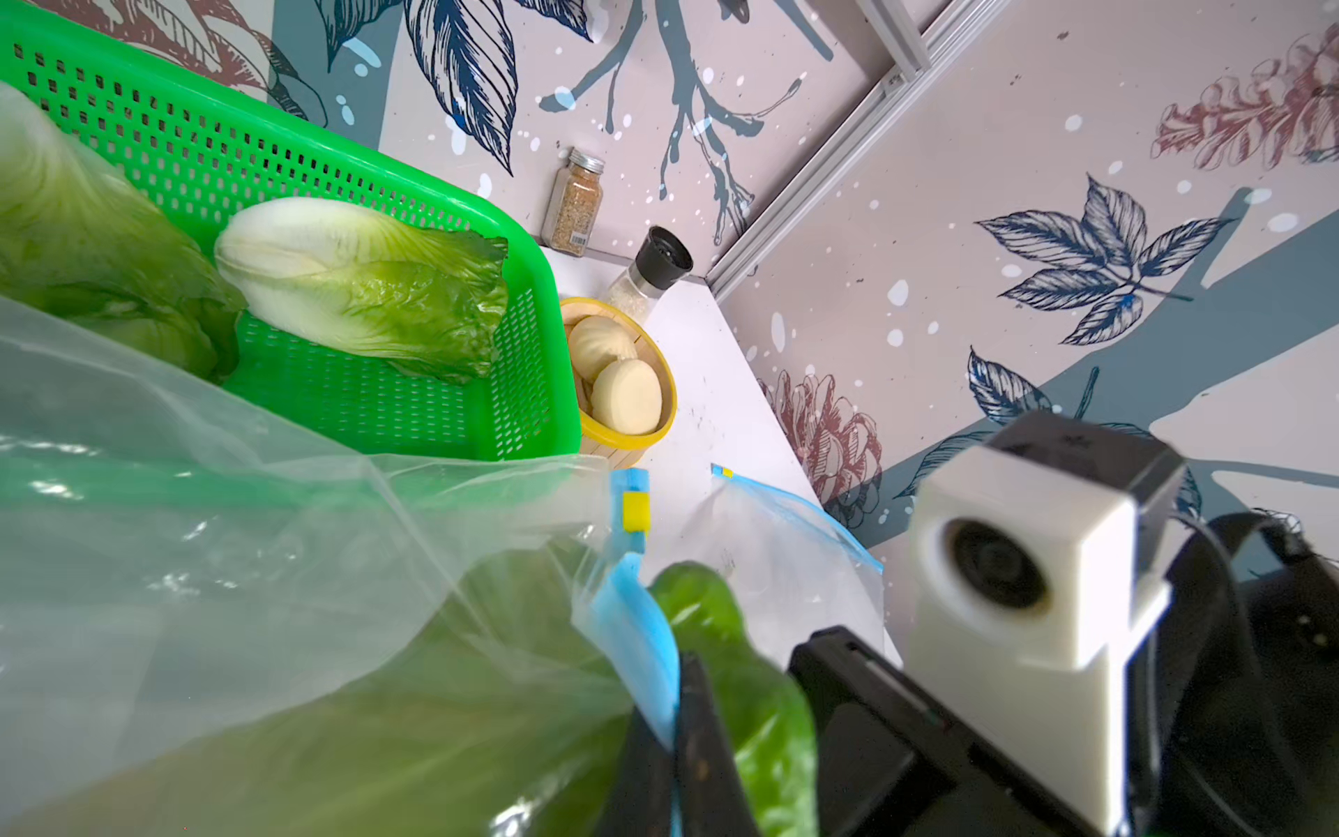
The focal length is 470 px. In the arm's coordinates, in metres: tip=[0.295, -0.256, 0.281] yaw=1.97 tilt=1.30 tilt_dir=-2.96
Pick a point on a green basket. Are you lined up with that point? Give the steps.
Green basket: pixel (211, 152)
Where the gripper would land if lowered straight down: (356, 804)
Gap right in the image ≈ -0.230 m
Gap up in the image ≈ 0.304 m
Image right, in the arm's axes = (cos(yaw), sin(yaw)) = (cos(1.97), sin(1.97)) = (-0.389, 0.921)
Image up, in the arm's axes = (-sin(yaw), cos(yaw)) = (-0.921, -0.389)
Move = gap right × image right + gap up × image up = -0.230 × (-0.389, 0.921) + 0.304 × (-0.921, -0.389) = (-0.191, -0.330) m
Goal = tip + move = (0.295, -0.256) + (-0.191, -0.330) = (0.104, -0.586) m
Distance to move = √((-0.191)² + (-0.330)²) = 0.381 m
Lined up (within 0.02 m)? 0.381 ≥ 0.02, so no
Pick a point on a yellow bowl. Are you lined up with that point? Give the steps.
Yellow bowl: pixel (607, 443)
Where the gripper would land if lowered straight down: (356, 804)
Gap right in the image ≈ 0.095 m
Gap up in the image ≈ 0.238 m
Image right, in the arm's axes = (cos(yaw), sin(yaw)) = (cos(1.97), sin(1.97)) = (-0.389, 0.921)
Image up, in the arm's axes = (-sin(yaw), cos(yaw)) = (-0.921, -0.389)
Move = gap right × image right + gap up × image up = 0.095 × (-0.389, 0.921) + 0.238 × (-0.921, -0.389) = (-0.256, -0.005) m
Goal = tip + move = (0.295, -0.256) + (-0.256, -0.005) = (0.039, -0.261) m
Distance to move = √((-0.256)² + (-0.005)²) = 0.256 m
Lined up (within 0.02 m)? 0.256 ≥ 0.02, so no
